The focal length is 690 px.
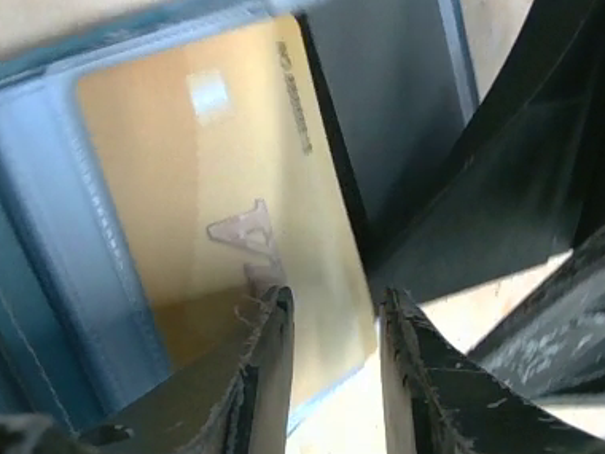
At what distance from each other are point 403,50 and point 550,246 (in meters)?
0.071

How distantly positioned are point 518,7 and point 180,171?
0.645ft

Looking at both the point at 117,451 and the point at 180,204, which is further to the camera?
the point at 180,204

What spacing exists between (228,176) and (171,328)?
0.112ft

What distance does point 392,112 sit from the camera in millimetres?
194

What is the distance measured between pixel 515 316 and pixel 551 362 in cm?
1.6

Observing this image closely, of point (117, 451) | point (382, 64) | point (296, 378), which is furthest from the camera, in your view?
point (382, 64)

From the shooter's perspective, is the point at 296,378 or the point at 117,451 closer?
the point at 117,451

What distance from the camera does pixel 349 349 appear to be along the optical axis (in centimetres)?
17.2

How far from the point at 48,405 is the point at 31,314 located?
1.7 cm

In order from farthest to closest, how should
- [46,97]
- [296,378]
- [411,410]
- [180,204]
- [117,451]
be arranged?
[296,378] → [180,204] → [46,97] → [411,410] → [117,451]

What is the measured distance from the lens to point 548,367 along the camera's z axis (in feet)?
0.478

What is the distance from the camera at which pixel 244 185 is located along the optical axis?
15.1 centimetres

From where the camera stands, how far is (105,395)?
13.1 cm

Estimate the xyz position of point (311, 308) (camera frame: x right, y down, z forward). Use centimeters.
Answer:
(0.2, 1.9, 16.4)

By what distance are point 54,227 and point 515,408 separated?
8.2 centimetres

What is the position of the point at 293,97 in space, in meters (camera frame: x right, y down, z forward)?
(-0.002, -0.030, 0.161)

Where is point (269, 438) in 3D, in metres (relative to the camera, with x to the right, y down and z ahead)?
(-0.005, 0.035, 0.113)

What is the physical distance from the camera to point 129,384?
0.134 metres

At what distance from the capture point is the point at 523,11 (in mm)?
283

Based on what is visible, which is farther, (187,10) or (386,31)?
(386,31)

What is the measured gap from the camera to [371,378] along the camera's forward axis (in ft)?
0.667

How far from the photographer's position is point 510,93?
0.170 metres
